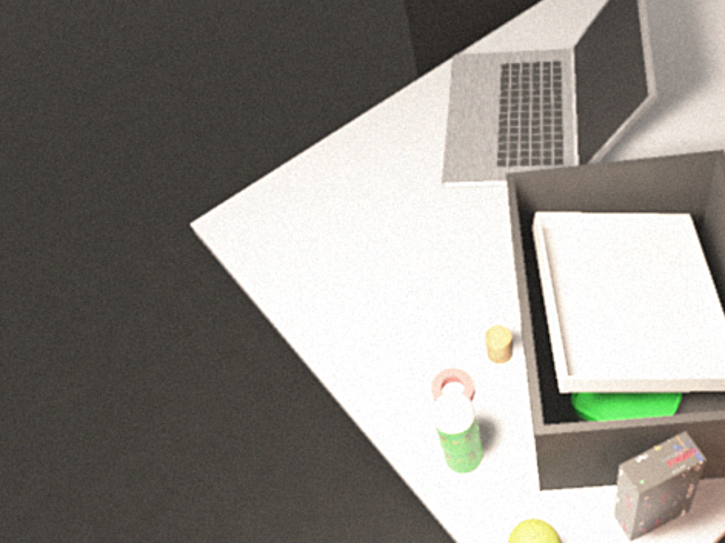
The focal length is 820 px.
1. From the box located at 658,486, how far is the can located at 457,433? [cm]
23.5 centimetres
2. Give me the depth of the can located at 457,433. [cm]
96.7 centimetres
3. What's the distance to the laptop located at 551,97 from the camera position? [cm]
143.8 centimetres
4. What's the distance from my viewpoint to point 493,345? [cm]
112.1 centimetres
5. How long would a straight line from point 594,469 to the laptop located at 551,97 be? [cm]
72.1 centimetres
